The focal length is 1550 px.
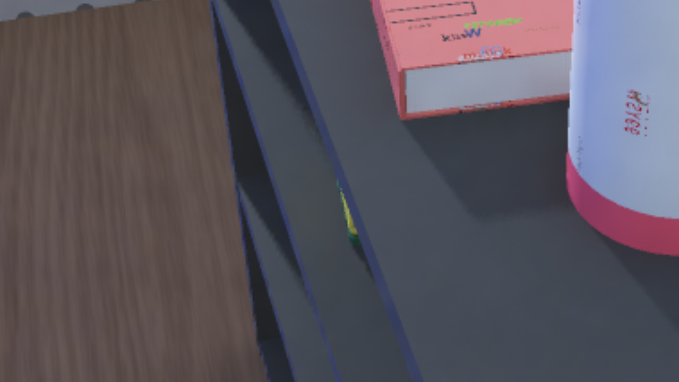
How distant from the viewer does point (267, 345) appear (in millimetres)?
1021

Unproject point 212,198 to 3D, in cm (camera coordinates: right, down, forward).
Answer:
(-9.2, 0.5, 115.4)

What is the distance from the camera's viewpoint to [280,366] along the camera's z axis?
1.006 m

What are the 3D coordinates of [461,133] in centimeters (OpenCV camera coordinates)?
(4.0, -1.9, 50.8)

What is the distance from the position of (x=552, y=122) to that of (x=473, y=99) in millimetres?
27

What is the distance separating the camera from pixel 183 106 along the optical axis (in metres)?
1.237

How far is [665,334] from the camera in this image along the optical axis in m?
0.435

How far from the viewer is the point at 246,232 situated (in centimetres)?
96.0

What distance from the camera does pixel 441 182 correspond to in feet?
1.608

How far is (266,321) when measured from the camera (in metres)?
1.013

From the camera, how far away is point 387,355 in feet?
2.056

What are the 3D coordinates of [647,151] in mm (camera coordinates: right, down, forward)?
(87, -11, 436)

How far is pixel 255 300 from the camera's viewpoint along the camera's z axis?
999mm
